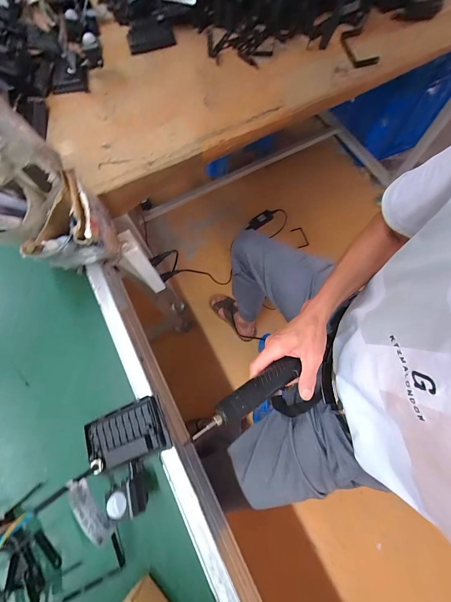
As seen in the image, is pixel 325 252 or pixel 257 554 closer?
pixel 257 554

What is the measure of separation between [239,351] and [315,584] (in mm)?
825

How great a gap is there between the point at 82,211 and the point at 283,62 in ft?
1.847

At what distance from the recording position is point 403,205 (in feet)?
1.096

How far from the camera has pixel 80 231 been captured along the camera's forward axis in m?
0.375

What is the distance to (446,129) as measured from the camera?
981 mm

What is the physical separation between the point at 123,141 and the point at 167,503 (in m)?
0.615

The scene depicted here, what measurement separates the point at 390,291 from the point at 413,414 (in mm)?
150

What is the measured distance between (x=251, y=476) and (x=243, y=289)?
0.513 metres

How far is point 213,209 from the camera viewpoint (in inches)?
57.67

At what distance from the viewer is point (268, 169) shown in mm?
1413

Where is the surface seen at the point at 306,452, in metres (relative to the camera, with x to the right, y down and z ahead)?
(0.152, 0.285, 0.504)

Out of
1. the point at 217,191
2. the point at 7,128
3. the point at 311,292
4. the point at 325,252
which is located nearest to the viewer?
the point at 7,128

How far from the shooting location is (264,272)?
0.718 m

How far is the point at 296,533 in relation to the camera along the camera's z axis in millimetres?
1004

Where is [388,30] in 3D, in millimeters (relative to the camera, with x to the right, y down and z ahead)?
(385, -640, 633)

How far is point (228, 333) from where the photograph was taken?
1.216 metres

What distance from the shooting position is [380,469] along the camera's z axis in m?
0.366

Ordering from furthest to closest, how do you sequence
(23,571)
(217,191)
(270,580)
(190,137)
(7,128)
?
(217,191)
(270,580)
(190,137)
(23,571)
(7,128)

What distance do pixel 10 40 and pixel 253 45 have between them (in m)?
0.517

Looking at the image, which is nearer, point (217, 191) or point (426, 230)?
point (426, 230)

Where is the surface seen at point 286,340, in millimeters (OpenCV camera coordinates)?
(89, 57, 388)

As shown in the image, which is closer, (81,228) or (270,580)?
(81,228)
